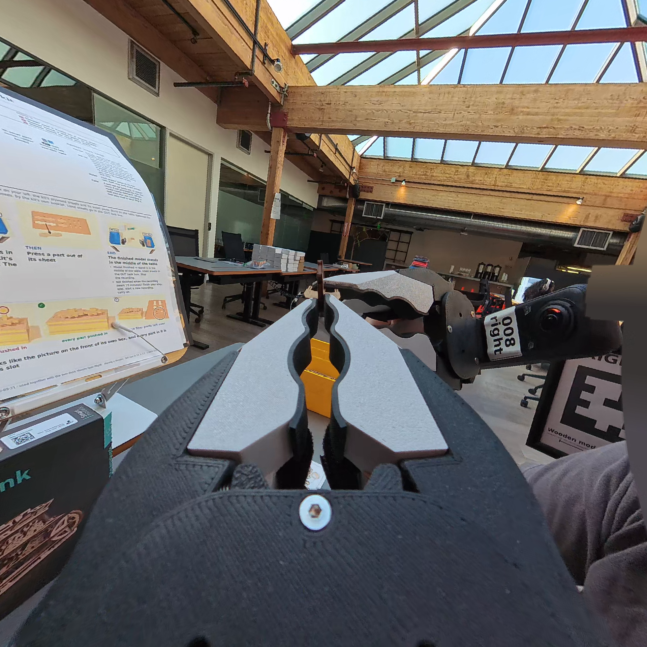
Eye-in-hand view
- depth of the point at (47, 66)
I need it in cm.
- 280.7 cm
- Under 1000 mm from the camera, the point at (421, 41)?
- No
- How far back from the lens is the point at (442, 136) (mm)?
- 3738 mm
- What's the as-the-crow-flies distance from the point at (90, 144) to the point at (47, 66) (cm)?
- 415.0 cm
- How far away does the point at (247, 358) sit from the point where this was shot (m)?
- 0.093 m
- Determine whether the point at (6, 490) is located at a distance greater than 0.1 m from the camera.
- Yes
